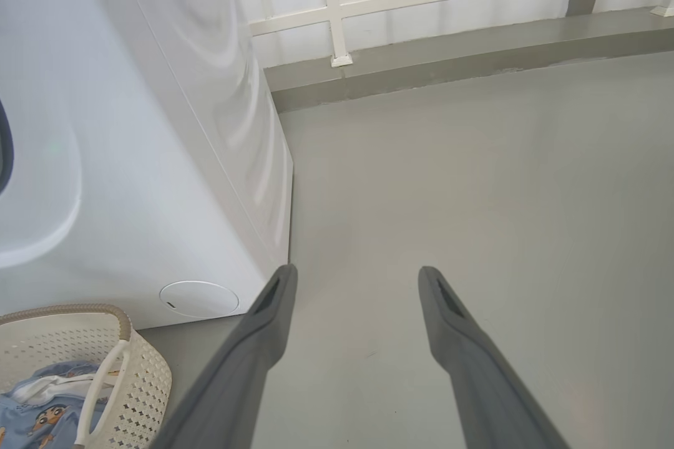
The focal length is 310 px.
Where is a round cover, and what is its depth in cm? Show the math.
Position in the image: (198, 298)
Edge pixels: (160, 300), (238, 300)
Size in the image = 238 - 160 = 78 px
Actual size ~ 10.5 cm
Distance = focal length * actual size / size in the image = 310 * 10.5 / 78 = 41.7 cm
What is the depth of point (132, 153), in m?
0.255
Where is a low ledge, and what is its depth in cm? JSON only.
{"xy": [510, 47], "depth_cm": 84.3}
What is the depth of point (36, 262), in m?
0.345
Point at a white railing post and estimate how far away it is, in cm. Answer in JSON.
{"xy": [337, 38], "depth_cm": 87.9}
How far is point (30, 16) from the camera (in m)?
0.181
